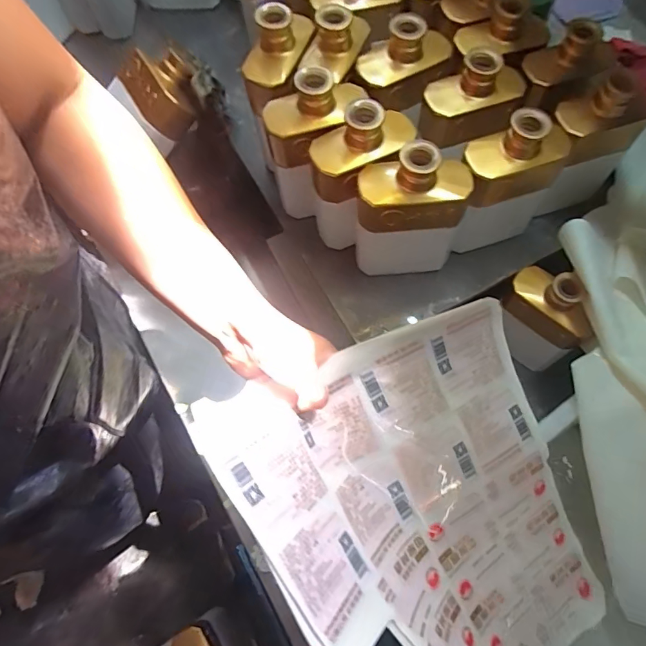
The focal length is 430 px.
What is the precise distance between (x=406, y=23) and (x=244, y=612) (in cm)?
95.0

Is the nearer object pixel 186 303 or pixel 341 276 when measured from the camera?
pixel 186 303

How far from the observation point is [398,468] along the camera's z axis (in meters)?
0.385

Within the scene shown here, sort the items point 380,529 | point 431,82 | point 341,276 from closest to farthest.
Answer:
point 380,529 < point 431,82 < point 341,276

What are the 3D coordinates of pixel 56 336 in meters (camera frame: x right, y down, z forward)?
(-0.167, 0.010, 0.293)

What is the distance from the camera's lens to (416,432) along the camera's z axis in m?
0.391

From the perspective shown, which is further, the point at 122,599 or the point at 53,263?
the point at 122,599

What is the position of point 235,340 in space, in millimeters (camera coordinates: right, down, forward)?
(-63, 14, 327)

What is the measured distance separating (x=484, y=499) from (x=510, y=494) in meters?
0.031

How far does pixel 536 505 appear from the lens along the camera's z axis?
0.430 metres

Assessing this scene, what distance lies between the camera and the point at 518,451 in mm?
413

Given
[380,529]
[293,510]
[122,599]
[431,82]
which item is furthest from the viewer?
[122,599]

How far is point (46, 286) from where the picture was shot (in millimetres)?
270

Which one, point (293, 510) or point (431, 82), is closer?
point (293, 510)

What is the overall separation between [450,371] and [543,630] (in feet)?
0.995

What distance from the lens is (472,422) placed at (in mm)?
405

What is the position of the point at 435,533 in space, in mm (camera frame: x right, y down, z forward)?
(110, 204, 392)

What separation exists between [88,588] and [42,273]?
32.71 inches

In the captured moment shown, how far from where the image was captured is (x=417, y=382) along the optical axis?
1.291 ft

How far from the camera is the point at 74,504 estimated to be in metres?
0.493

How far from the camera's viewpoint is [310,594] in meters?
0.293

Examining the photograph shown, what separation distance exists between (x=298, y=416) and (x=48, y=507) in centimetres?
27.7

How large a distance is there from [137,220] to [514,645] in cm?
51.8
